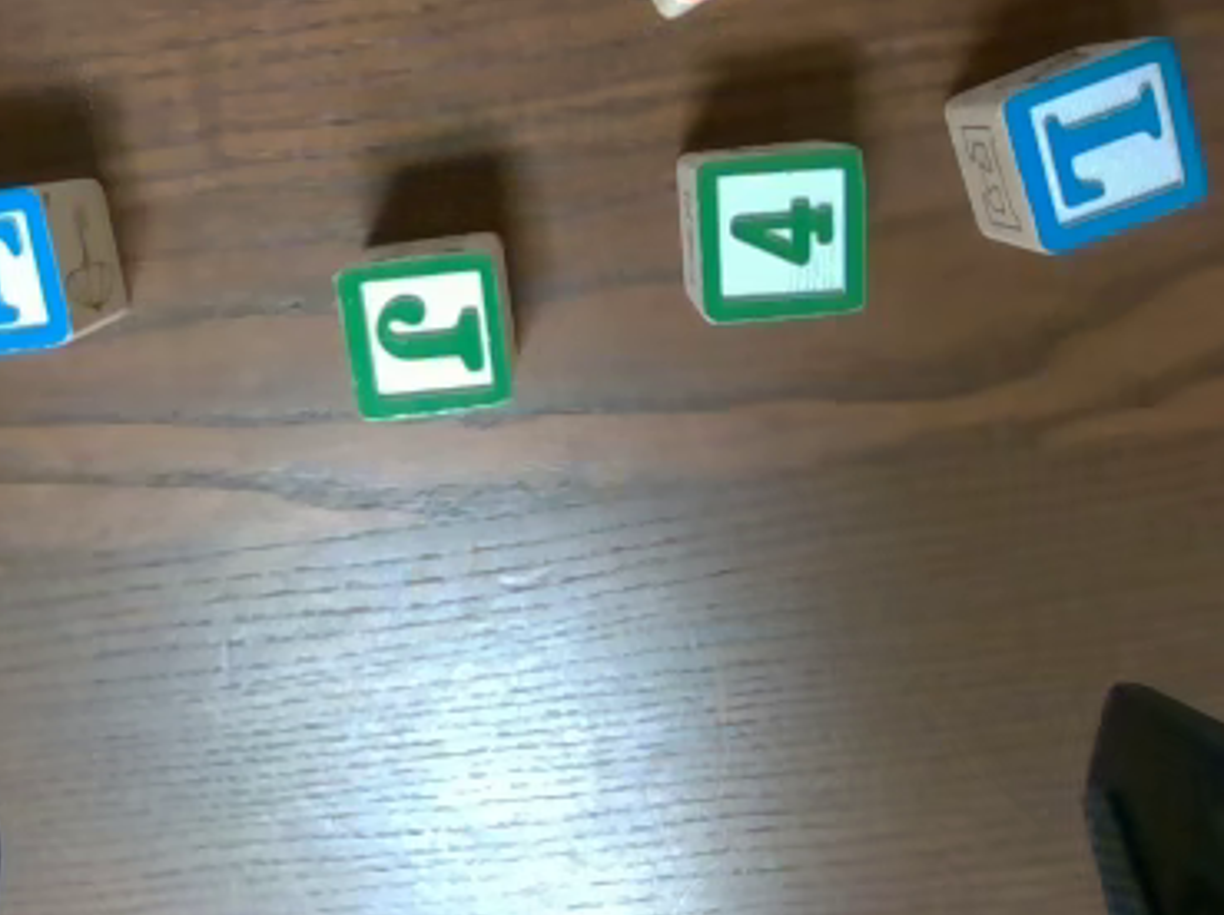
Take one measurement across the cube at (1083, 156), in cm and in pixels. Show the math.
True size ≈ 3.3 cm
Opposite edges: (1051, 61), (1109, 234)
Size in the image = √((1109 - 1051)² + (234 - 61)²) = 182 px
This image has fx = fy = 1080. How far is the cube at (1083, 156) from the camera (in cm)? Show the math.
Depth = focal length × true size / size in the image = 1080 × 3.3 / 182 = 19.6 cm
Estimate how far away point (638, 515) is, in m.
0.244
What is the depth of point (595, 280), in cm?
23.0
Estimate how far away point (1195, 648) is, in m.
0.247
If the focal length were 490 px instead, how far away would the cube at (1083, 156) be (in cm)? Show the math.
Depth = focal length × true size / size in the image = 490 × 3.3 / 182 = 8.9 cm
